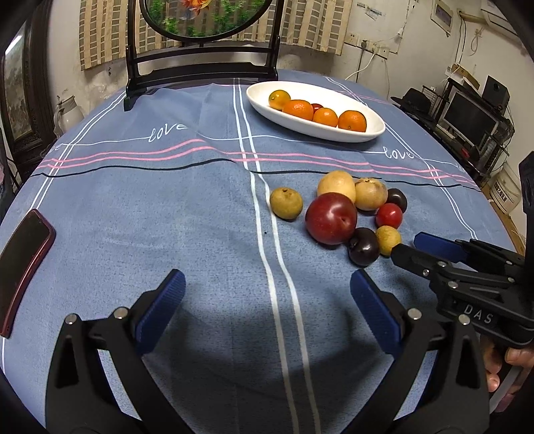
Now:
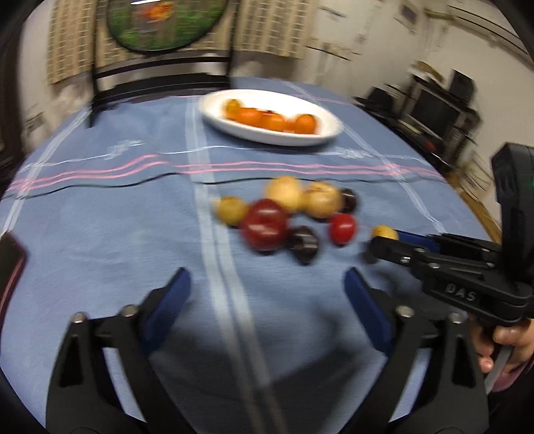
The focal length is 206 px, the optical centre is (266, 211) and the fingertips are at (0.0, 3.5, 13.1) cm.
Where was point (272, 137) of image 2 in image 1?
[320, 131]
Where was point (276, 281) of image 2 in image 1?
[327, 277]
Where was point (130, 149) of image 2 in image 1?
[174, 132]
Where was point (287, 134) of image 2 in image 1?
[335, 129]
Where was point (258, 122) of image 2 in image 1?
[307, 115]
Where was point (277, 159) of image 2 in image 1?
[326, 154]
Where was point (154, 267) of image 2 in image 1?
[200, 256]
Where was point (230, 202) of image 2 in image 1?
[285, 193]
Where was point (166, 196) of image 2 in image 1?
[213, 182]
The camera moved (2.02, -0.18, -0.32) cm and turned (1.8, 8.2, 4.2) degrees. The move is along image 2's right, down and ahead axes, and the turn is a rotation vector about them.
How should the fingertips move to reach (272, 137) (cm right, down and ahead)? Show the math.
In image 1: (320, 131)
Lens distortion: too large to triangulate
Estimated depth: about 25.4 cm
Right of the camera: about 0.7 cm
Down from the camera: about -9.6 cm
From the fingertips = (right, down, depth) - fingertips = (0.7, -9.6, 25.4) - (0.0, 3.5, 13.1) = (0.7, -13.1, 12.3) cm
If I closed now, would that point be between the fingertips? no
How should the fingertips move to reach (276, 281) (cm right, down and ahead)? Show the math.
In image 1: (327, 277)
Lens distortion: too large to triangulate
Estimated depth: about 15.0 cm
Right of the camera: about 0.8 cm
Down from the camera: about 5.3 cm
From the fingertips = (right, down, depth) - fingertips = (0.8, 5.3, 15.0) - (0.0, 3.5, 13.1) = (0.8, 1.8, 1.9) cm
If I closed now, would that point be between the fingertips? no
